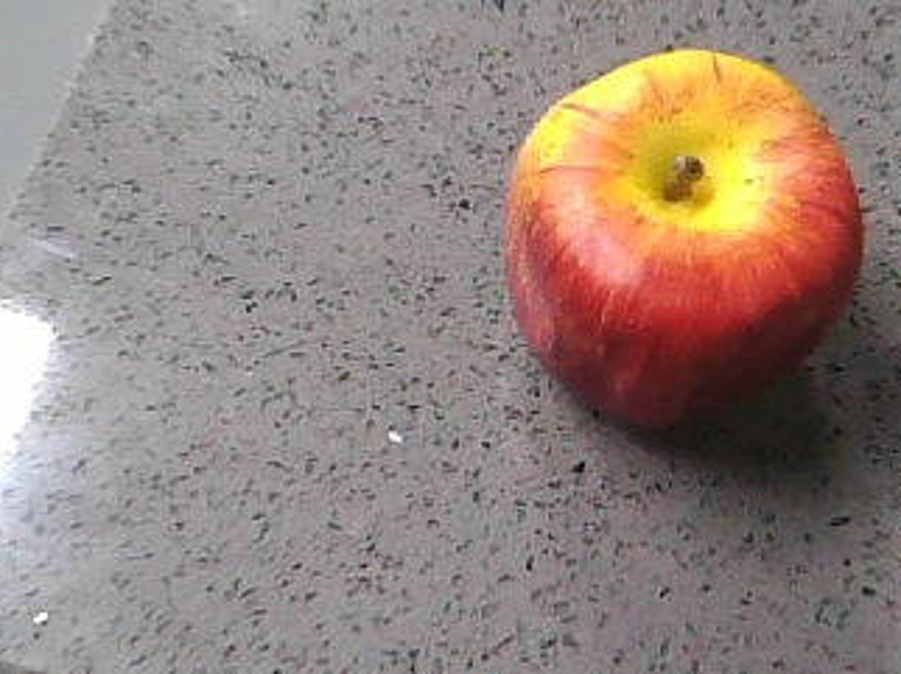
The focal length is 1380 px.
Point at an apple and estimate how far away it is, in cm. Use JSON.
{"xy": [686, 222], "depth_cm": 25.9}
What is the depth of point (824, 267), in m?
0.256
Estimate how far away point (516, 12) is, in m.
0.353
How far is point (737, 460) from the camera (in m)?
0.300
